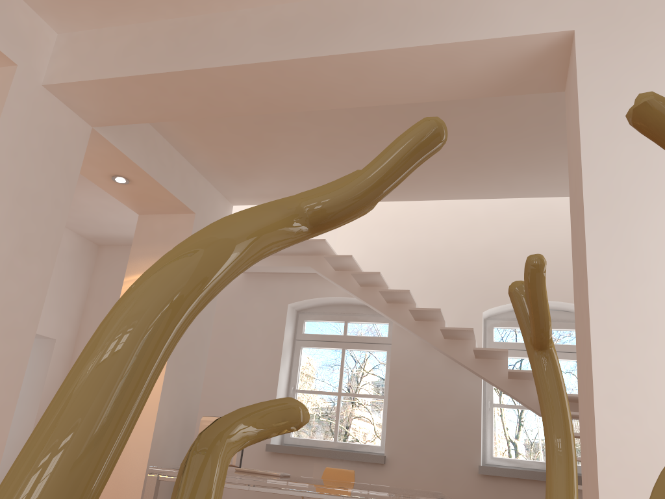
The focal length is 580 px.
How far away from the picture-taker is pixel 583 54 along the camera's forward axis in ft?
8.88

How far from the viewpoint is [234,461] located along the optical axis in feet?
15.0

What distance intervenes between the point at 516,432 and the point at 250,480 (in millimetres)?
4765

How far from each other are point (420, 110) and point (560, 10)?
1.48 m

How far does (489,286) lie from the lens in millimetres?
6421

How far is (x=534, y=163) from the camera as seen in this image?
4777 millimetres

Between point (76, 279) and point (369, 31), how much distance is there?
6.04 metres

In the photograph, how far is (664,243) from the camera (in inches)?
91.2

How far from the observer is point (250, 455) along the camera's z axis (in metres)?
6.49

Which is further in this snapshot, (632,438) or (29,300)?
(29,300)

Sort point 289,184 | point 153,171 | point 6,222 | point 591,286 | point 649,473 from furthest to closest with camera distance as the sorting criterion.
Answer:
1. point 289,184
2. point 153,171
3. point 6,222
4. point 591,286
5. point 649,473

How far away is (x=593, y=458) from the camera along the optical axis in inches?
87.0

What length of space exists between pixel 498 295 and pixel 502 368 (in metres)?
1.13

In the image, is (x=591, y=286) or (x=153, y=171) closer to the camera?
(x=591, y=286)

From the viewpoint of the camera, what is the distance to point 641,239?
2346 millimetres

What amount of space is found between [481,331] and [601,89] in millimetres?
4016

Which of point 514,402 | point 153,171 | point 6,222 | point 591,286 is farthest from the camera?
point 514,402

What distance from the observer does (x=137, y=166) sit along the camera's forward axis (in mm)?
4644

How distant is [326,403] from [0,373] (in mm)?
5759

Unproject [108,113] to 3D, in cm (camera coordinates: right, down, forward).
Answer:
(-153, -93, 392)

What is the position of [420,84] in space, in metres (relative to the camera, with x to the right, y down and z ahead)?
(0.50, -0.94, 3.28)

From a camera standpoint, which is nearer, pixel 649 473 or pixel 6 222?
pixel 649 473

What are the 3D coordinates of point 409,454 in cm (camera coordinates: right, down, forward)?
(81, 215, 604)
